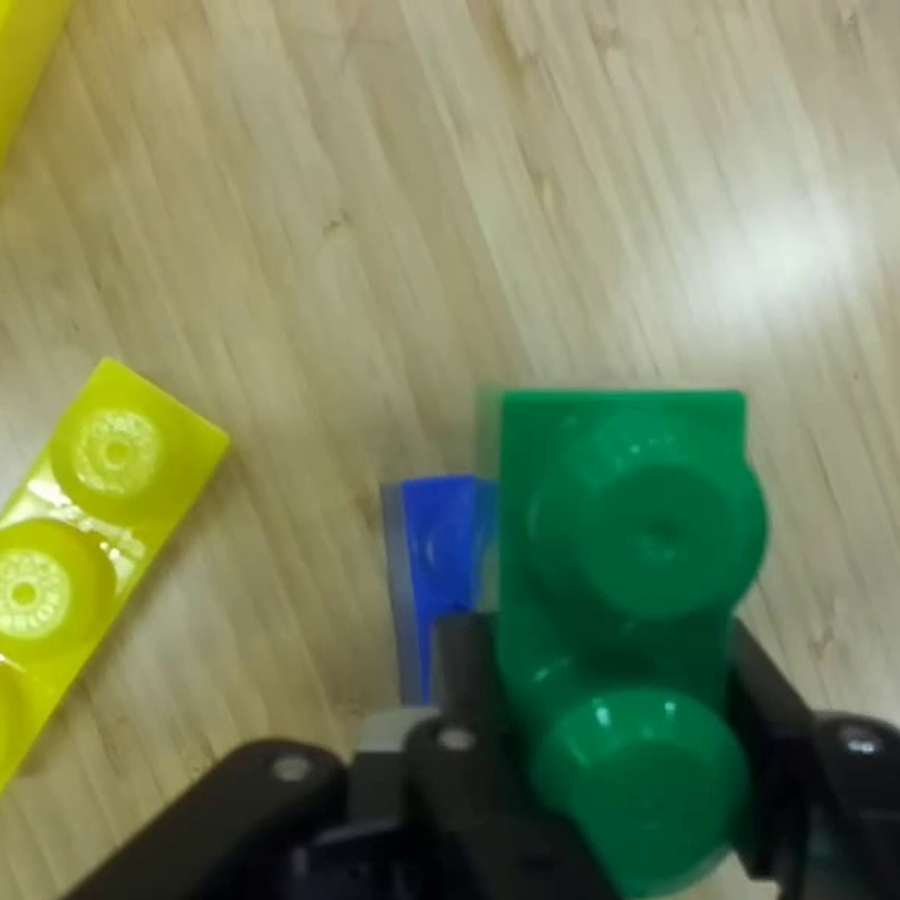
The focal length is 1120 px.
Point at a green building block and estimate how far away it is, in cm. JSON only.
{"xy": [630, 494], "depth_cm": 12.7}
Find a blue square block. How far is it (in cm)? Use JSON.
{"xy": [433, 509], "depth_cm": 23.1}
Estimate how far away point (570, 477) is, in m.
0.129
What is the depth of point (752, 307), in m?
0.285
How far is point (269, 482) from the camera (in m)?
0.270
